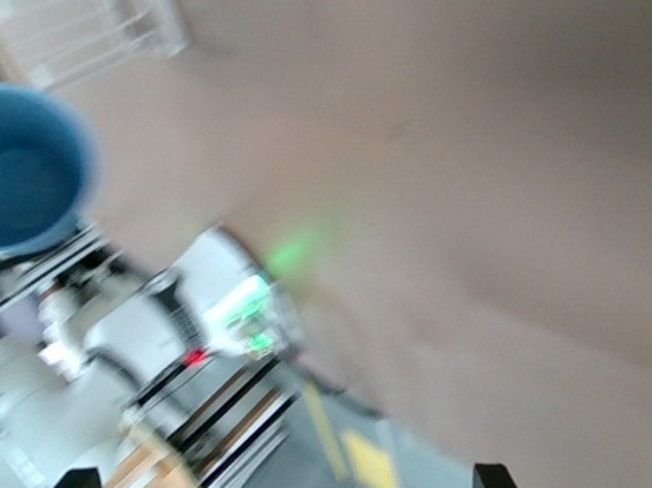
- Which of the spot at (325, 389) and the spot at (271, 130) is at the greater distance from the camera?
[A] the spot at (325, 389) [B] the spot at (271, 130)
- A
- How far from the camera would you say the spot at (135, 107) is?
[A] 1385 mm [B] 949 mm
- B
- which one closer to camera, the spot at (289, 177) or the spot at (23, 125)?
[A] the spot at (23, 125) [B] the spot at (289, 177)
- A
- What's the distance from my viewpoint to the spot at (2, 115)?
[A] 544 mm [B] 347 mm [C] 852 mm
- B
